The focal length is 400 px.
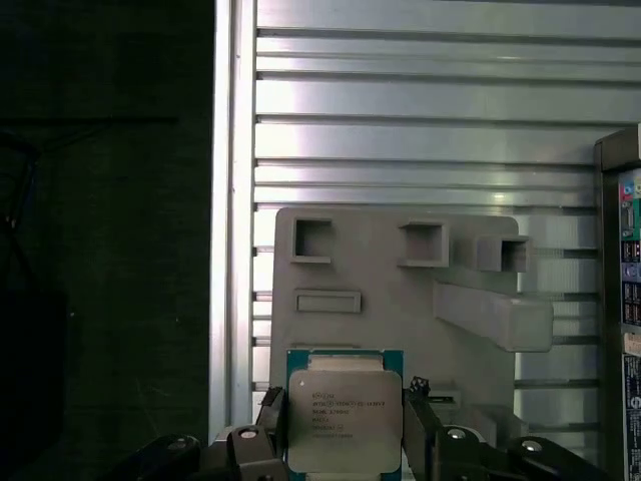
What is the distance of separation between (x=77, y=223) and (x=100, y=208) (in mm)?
82

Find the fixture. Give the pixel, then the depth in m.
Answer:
[381, 266], 0.351 m

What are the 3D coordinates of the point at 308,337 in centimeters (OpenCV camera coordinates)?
(-0.9, 7.9, 34.6)

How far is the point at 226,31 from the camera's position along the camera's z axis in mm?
356

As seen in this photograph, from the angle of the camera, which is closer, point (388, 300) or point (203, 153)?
point (388, 300)

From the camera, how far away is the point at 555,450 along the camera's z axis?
10.5 cm

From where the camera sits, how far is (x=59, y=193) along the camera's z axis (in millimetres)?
1171

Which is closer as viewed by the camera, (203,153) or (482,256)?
(482,256)

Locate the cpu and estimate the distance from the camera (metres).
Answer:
(344, 416), 0.148 metres

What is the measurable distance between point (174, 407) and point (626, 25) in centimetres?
125.3

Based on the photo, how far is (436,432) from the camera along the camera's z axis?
11.6 cm

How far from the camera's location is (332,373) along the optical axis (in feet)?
0.490

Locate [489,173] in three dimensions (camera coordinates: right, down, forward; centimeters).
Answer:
(15.6, -6.6, 36.3)

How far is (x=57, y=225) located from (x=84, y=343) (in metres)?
0.357

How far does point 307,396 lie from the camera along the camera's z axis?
0.149 meters

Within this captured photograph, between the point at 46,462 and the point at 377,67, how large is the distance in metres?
1.403

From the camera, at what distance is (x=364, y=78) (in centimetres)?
36.2

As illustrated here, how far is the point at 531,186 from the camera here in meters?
0.365

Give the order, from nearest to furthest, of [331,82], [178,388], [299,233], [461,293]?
1. [461,293]
2. [299,233]
3. [331,82]
4. [178,388]
